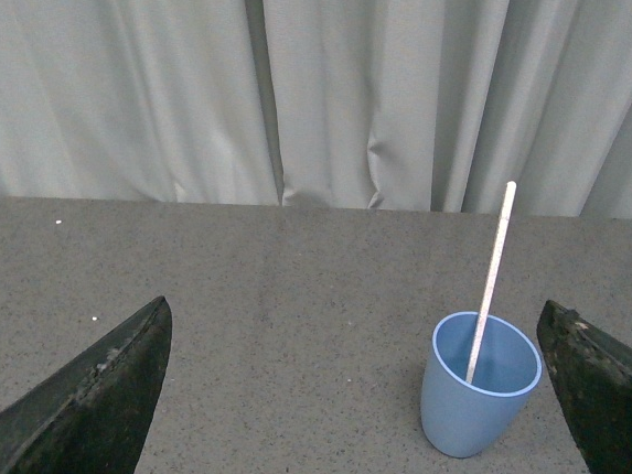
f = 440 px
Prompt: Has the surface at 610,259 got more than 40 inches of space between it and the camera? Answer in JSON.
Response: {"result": false}

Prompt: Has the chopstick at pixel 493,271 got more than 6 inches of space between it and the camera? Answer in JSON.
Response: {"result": true}

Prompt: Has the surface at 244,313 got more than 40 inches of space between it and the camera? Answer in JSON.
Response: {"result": false}

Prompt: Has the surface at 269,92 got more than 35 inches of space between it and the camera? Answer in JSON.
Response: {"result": false}

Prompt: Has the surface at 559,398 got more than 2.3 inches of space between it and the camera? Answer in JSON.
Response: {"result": true}

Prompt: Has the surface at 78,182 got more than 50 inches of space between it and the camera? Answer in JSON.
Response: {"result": false}

